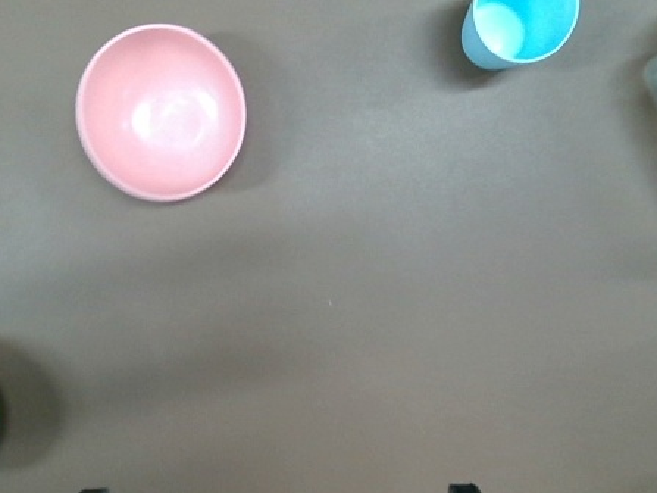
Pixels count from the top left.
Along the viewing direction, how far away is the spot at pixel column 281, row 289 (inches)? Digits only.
20.5
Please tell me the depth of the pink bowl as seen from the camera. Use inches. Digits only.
19.4
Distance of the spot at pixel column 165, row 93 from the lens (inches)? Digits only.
19.3
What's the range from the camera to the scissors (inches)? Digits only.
Not visible.
